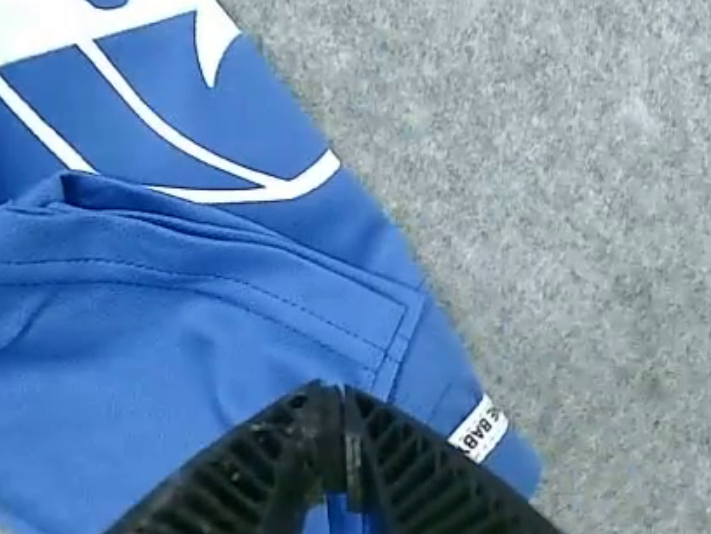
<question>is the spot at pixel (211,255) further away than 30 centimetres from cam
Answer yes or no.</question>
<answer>no</answer>
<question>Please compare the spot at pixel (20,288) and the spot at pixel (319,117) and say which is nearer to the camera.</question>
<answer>the spot at pixel (20,288)</answer>
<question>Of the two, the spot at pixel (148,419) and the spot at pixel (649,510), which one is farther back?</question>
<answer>the spot at pixel (649,510)</answer>
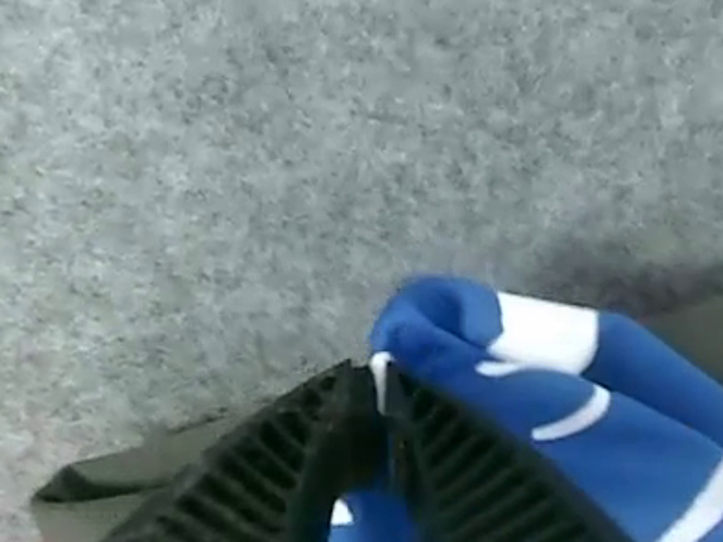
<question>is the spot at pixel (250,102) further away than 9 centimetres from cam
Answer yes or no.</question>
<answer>yes</answer>
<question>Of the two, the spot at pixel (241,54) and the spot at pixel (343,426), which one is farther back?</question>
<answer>the spot at pixel (241,54)</answer>
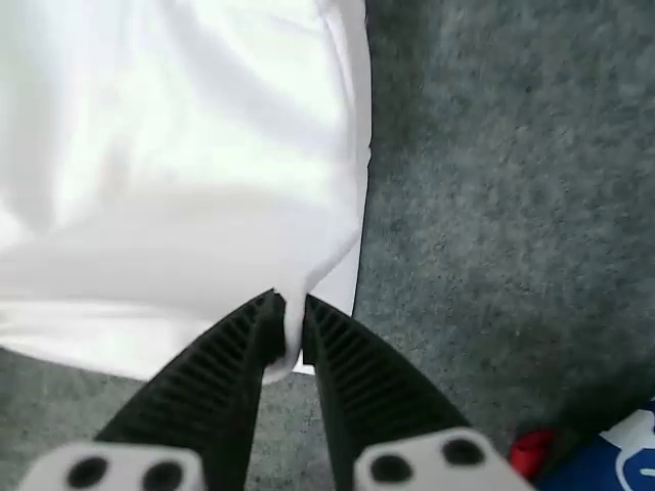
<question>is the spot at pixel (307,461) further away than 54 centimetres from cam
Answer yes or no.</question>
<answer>no</answer>
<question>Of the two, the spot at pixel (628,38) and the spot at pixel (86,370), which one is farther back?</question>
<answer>the spot at pixel (86,370)</answer>
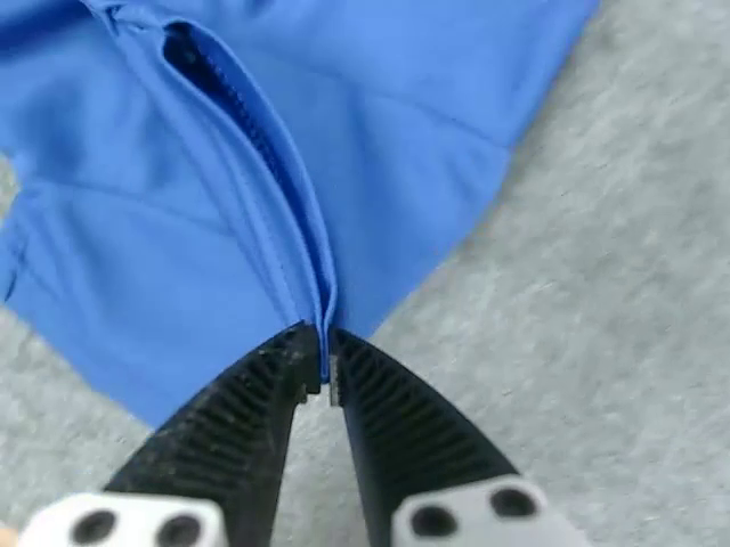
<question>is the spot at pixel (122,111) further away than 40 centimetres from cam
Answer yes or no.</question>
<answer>no</answer>
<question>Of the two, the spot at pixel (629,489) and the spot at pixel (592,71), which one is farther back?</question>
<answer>the spot at pixel (629,489)</answer>
